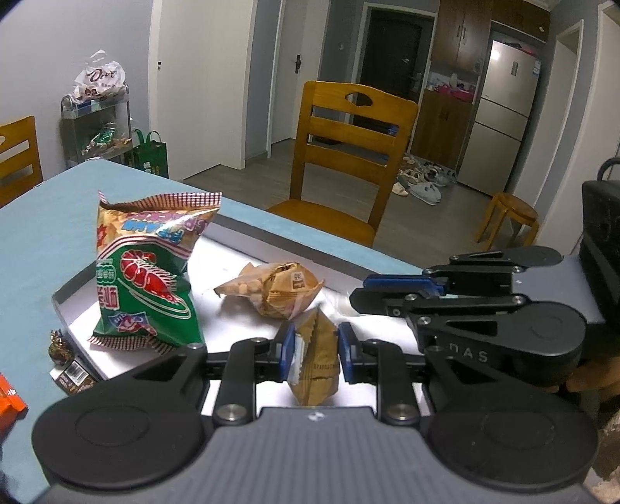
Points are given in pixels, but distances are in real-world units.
What distance is there between the spot at (454, 121) and the spot at (103, 336)? Answer in a sentence.
Going straight from the spot at (454, 121) to the spot at (103, 336) covers 393 cm.
Depth reading at the spot at (454, 121)? Answer in a sentence.
The z-distance from the camera to the spot at (454, 121) is 307 cm.
Depth reading at the spot at (311, 96)? Answer in a sentence.
From where the picture was taken, the spot at (311, 96) is about 95 cm away.
Depth reading at the spot at (251, 79)? Answer in a sentence.
The distance between the camera and the spot at (251, 79) comes out to 202 cm.
